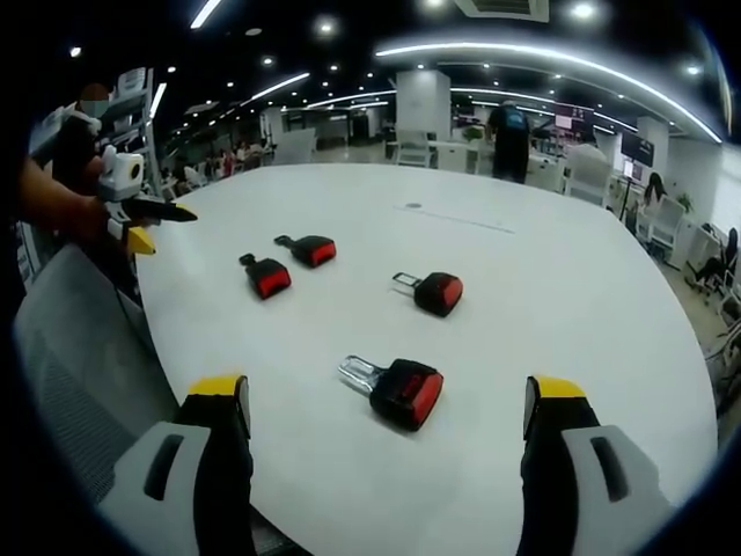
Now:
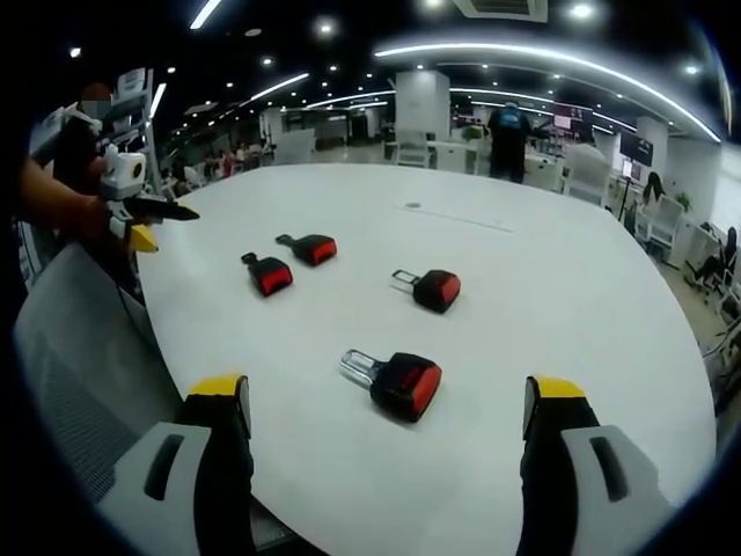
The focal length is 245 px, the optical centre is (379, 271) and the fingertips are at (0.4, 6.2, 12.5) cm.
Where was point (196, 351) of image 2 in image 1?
[193, 353]
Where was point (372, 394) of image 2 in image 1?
[371, 402]
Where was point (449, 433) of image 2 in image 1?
[451, 442]
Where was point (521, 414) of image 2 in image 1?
[522, 414]
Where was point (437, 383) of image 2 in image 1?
[438, 392]
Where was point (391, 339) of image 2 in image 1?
[391, 343]
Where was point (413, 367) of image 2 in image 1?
[414, 375]
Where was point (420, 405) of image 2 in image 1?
[421, 415]
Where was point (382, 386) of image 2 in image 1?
[382, 394]
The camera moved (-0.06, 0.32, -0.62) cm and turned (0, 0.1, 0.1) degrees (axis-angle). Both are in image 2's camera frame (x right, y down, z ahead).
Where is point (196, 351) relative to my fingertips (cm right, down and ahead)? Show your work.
Match in image 1: (193, 353)
Lens distortion: too large to triangulate
Depth by eye ≈ 23.0 cm
Right of the camera ≈ -22.9 cm
Down from the camera ≈ 10.0 cm
From the fingertips = (right, down, depth) − fingertips = (-22.9, 10.0, 23.0) − (0.4, 6.2, 12.5) = (-23.3, 3.8, 10.5) cm
Between the fingers? no
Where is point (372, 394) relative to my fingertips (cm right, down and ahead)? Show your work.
Match in image 1: (371, 402)
Lens distortion: small
Corrected for the turn = (371, 402) rotated by (0, -0.1, -0.1) degrees = (371, 402)
Disparity in y = 402 − 394 = 8 px, too small to triangulate
Depth by eye ≈ 18.7 cm
Right of the camera ≈ -0.6 cm
Down from the camera ≈ 10.3 cm
From the fingertips = (right, down, depth) − fingertips = (-0.6, 10.3, 18.7) − (0.4, 6.2, 12.5) = (-1.0, 4.1, 6.2) cm
Between the fingers? no
